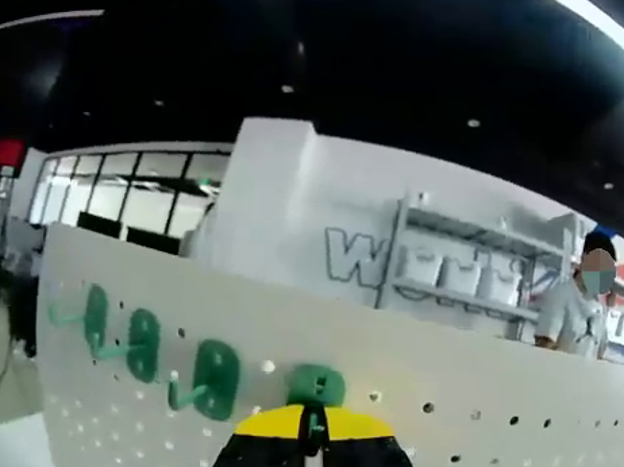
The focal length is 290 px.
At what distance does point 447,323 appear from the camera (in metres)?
2.299

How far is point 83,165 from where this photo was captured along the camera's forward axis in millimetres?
3781

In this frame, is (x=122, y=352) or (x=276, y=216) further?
(x=276, y=216)

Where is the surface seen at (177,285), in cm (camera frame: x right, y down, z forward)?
(-7.0, 2.6, 13.6)

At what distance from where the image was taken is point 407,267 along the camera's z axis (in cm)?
188.2

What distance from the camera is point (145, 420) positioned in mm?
127

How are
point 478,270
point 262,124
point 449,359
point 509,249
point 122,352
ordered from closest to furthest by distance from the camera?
point 449,359
point 122,352
point 478,270
point 509,249
point 262,124

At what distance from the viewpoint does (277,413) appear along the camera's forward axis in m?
0.091

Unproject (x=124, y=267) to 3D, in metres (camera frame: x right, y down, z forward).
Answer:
(-0.114, 0.017, 0.146)

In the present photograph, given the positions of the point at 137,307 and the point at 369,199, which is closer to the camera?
the point at 137,307

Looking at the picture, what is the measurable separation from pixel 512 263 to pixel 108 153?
5.869 meters

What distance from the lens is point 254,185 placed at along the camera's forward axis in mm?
2625

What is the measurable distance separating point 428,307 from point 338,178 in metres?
1.479

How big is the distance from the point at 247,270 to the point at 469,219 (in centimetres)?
189.7

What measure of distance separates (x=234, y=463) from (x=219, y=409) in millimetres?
78

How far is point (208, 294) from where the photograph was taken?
0.132 meters

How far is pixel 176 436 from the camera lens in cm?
12.1

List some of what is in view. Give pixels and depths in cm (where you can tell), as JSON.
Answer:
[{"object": "plate", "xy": [524, 452], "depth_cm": 8.4}, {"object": "shelving rack", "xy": [457, 284], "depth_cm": 182.3}, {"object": "person", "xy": [572, 317]}]
